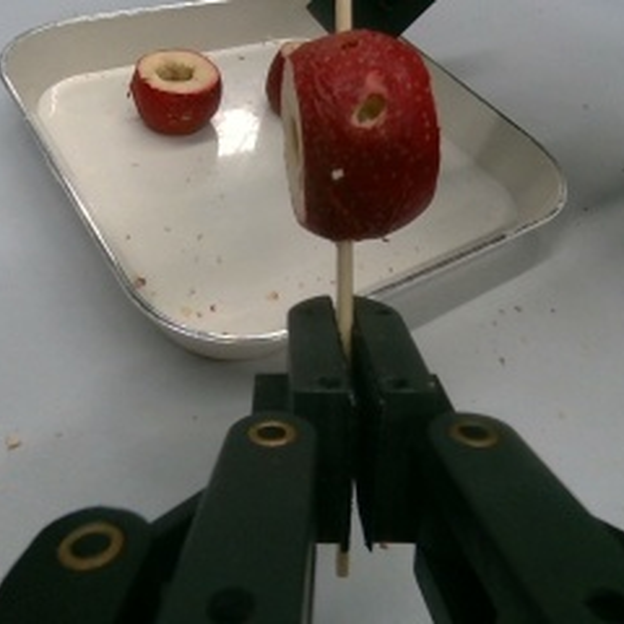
please estimate depth for the red cored fruit slice located at (x=175, y=76)

19.2 centimeters

please estimate depth for the shallow square foil tray

17.5 centimeters

Any idea how wide the red cored fruit slice located at (x=175, y=76) is?

2.8 centimeters

